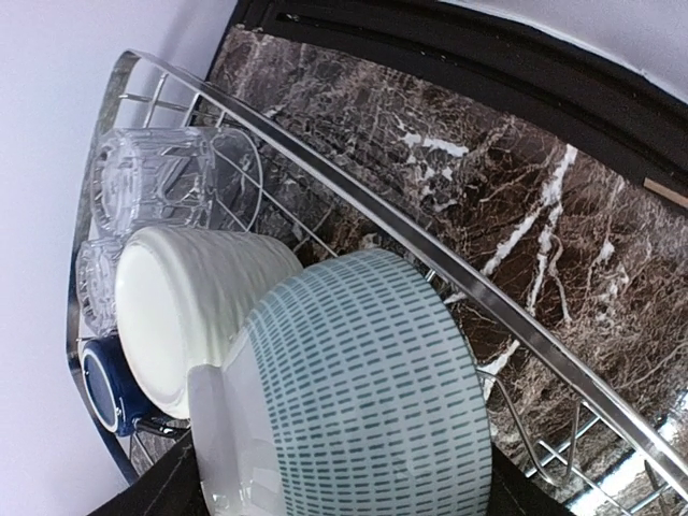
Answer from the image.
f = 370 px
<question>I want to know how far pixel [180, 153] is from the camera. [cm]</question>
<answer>19.2</answer>
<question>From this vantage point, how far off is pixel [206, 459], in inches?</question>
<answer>2.8</answer>
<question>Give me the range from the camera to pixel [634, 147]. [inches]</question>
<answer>5.2</answer>
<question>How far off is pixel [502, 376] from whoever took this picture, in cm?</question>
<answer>18.0</answer>
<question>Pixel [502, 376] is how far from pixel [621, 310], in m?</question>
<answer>0.074</answer>
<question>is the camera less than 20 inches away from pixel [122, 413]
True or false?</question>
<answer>true</answer>
